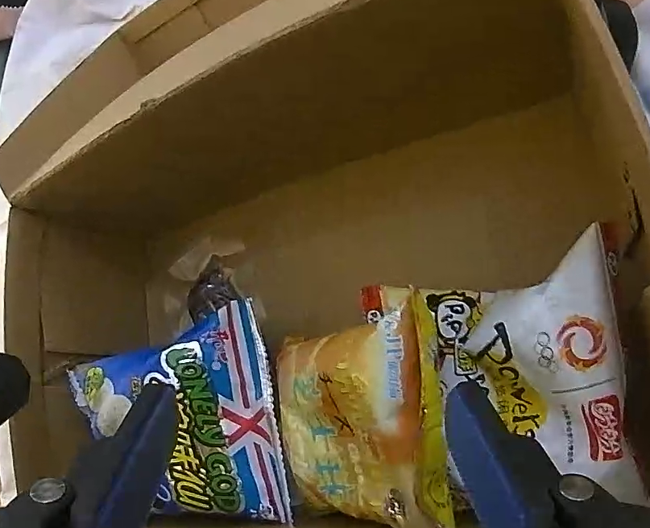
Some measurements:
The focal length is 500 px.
Prompt: i need the depth for the orange snack bag at (356, 430)
Options: 3.4 inches | 6.7 inches | 0.8 inches | 1.7 inches
Response: 6.7 inches

Prompt: Quick one: depth of pixel (532, 521)?
Options: 2.7 inches | 4.9 inches
Response: 2.7 inches

Prompt: Say the depth of pixel (571, 377).
Options: 26.7 inches | 5.6 inches | 2.5 inches | 12.2 inches
Response: 5.6 inches

Prompt: Tell me how far into the scene pixel (55, 377) sits, measured from the camera.
Options: 6.3 inches | 9.3 inches
Response: 9.3 inches

